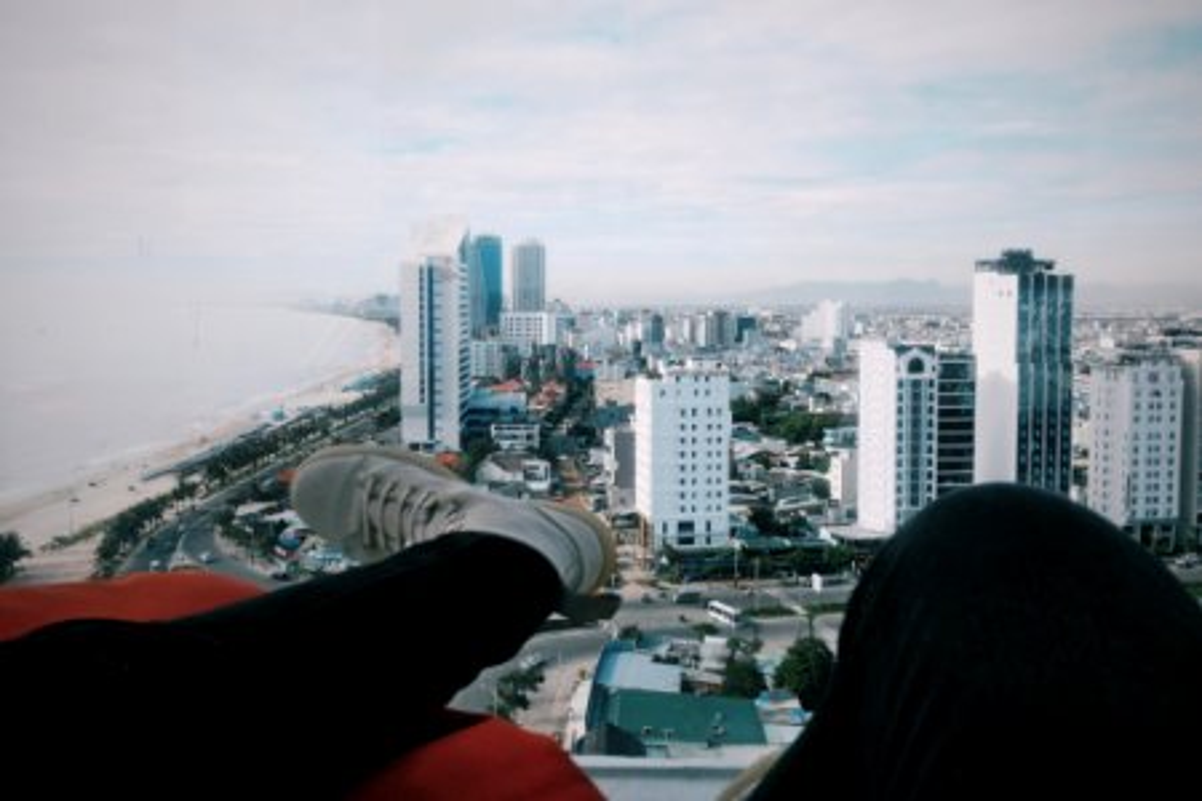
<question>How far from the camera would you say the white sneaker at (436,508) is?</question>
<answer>I'd say 49.7 in.</answer>
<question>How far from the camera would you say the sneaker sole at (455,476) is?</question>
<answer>I'd say 54.0 in.</answer>
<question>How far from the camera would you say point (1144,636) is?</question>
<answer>I'd say 30.0 in.</answer>
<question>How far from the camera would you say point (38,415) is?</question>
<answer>I'd say 74.5 in.</answer>
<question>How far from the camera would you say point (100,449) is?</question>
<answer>I'd say 75.9 in.</answer>
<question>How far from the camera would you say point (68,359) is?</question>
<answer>I'd say 78.0 in.</answer>
